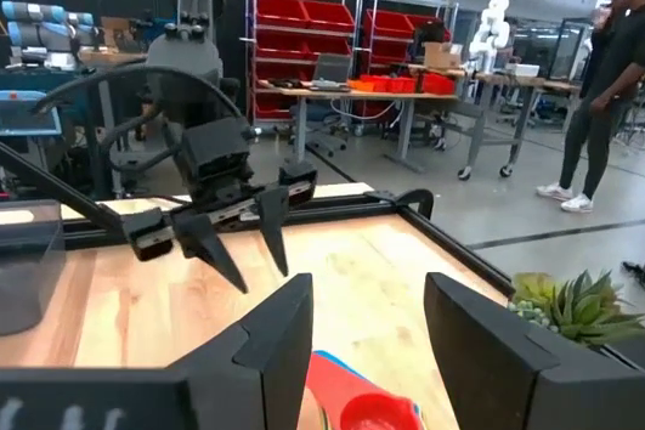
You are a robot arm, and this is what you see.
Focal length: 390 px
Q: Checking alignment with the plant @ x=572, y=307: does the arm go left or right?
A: right
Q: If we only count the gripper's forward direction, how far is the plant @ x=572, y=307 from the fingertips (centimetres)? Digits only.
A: 23.1
